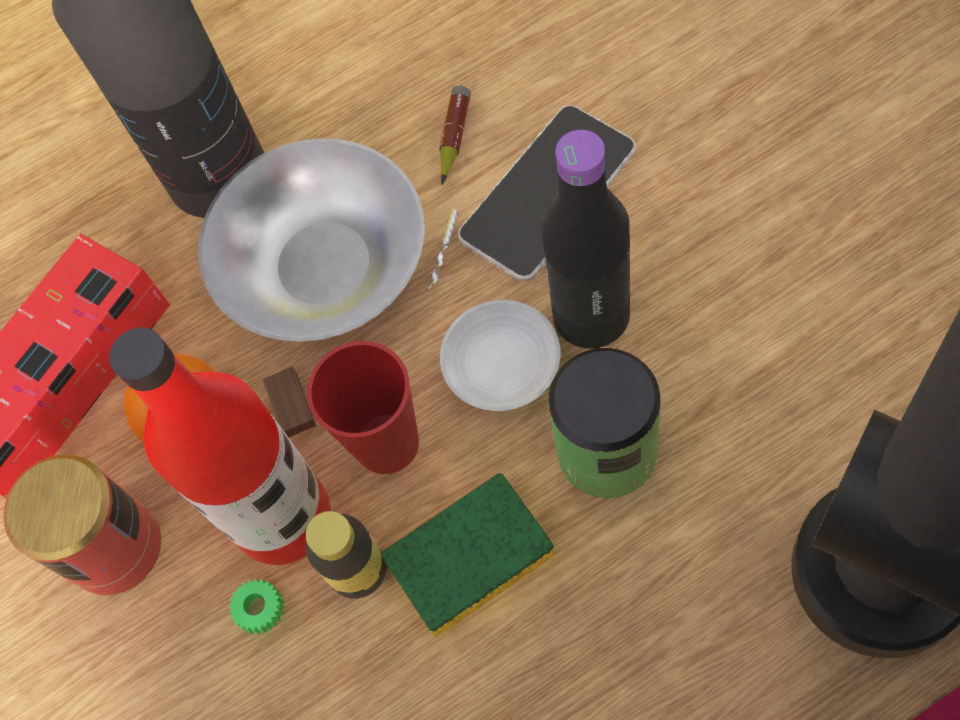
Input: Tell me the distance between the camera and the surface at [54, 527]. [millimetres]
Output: 840 mm
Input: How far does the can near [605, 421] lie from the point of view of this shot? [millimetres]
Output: 827 mm
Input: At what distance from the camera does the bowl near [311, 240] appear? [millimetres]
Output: 1030 mm
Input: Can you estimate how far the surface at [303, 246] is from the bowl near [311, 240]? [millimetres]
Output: 8 mm
